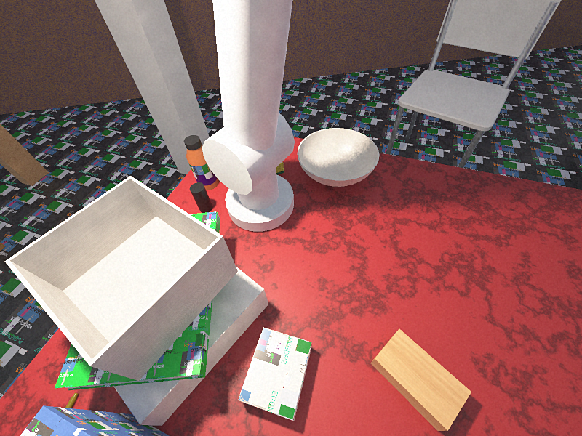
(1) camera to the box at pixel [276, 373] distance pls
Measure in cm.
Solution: Approx. 35.7 centimetres.
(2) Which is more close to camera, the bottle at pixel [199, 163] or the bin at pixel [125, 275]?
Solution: The bin.
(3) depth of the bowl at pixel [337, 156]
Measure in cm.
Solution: Approx. 64.9 centimetres.
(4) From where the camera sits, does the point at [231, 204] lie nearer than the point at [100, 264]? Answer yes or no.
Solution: No.
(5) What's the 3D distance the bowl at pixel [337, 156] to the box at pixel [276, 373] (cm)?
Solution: Approx. 47.0 centimetres.
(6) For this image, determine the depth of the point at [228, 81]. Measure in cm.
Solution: Approx. 32.0 centimetres.
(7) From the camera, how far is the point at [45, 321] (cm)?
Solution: Approx. 125.0 centimetres.
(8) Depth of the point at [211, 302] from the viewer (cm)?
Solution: Approx. 38.3 centimetres.
